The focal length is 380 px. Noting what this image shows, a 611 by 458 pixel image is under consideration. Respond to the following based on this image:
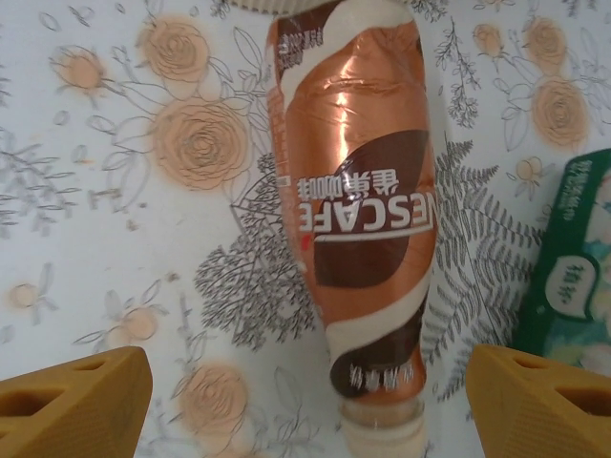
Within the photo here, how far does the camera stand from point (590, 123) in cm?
21.3

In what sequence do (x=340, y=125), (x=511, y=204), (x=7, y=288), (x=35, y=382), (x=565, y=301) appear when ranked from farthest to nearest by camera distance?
(x=511, y=204)
(x=565, y=301)
(x=7, y=288)
(x=340, y=125)
(x=35, y=382)

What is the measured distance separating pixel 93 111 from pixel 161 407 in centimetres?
12.1

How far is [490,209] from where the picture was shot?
0.627 feet

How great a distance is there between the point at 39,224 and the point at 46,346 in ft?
0.150

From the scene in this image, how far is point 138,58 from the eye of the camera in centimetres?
15.6

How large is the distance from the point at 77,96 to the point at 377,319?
144mm

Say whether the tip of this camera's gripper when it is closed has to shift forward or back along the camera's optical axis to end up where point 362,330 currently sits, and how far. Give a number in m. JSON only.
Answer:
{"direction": "forward", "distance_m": 0.033}

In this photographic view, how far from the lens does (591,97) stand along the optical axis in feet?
0.706

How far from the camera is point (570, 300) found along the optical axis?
0.524ft

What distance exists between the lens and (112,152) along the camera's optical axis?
0.150m

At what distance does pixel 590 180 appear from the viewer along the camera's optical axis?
17.6 centimetres

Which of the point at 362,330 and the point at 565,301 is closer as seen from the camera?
the point at 362,330

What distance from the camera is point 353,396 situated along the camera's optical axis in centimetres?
13.4

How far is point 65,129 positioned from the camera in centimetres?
14.7

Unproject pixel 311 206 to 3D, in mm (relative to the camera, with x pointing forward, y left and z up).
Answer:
(120, -2, 7)

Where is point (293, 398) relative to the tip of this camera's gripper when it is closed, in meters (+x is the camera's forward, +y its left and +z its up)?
(0.065, 0.006, -0.038)

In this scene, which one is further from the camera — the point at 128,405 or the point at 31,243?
the point at 31,243

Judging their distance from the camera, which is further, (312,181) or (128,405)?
(312,181)

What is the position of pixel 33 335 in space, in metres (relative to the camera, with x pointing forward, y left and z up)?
(0.138, 0.101, -0.040)

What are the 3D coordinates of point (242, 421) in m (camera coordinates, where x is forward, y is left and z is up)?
(0.153, 0.026, -0.079)

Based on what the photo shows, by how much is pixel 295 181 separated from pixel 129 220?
2.88 inches

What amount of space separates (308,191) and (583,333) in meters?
0.127

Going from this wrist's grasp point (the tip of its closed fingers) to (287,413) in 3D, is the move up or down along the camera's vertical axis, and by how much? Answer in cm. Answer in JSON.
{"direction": "down", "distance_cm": 4.4}

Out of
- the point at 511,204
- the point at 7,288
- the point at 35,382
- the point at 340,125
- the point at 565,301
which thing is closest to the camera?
the point at 35,382

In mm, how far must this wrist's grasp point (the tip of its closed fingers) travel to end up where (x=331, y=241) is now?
40

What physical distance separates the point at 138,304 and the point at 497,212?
0.572 ft
